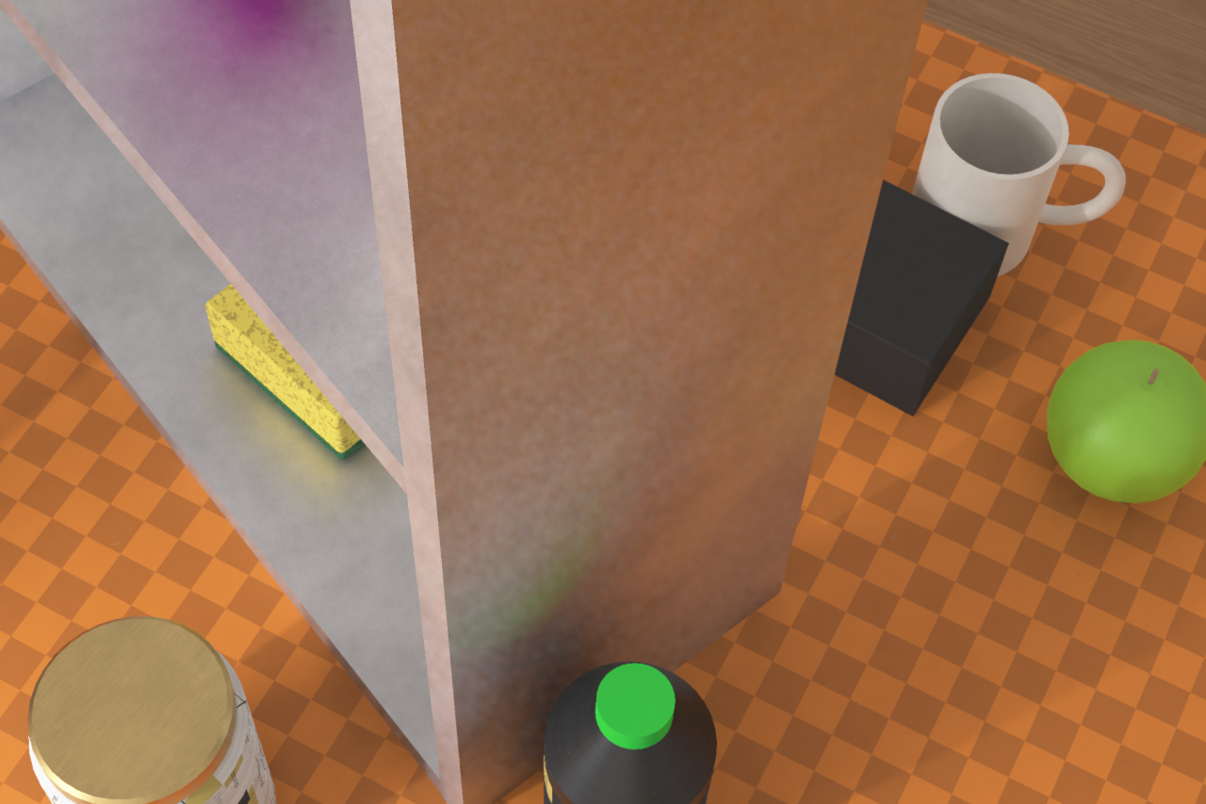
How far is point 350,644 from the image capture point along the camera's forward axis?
0.90 meters

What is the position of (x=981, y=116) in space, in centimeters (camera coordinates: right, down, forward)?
(19.4, -14.7, 102.0)

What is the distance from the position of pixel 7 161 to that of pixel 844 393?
45.0cm

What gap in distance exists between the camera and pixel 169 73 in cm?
70.5

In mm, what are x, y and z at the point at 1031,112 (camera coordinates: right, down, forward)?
(216, -146, 1005)

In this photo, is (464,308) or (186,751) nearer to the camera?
(464,308)

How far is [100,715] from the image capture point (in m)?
0.77

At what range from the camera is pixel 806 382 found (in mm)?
756

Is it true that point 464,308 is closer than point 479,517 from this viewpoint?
Yes

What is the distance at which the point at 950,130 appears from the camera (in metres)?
1.02

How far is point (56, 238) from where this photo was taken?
1.01 metres

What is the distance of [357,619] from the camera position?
35.75 inches

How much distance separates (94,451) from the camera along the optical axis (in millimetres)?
968

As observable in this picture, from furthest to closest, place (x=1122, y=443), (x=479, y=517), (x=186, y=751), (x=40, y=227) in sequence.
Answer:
(x=40, y=227) > (x=1122, y=443) > (x=186, y=751) > (x=479, y=517)

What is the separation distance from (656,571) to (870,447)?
0.22 metres

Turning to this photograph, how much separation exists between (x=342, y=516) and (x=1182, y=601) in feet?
1.31

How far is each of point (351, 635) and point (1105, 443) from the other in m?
0.36
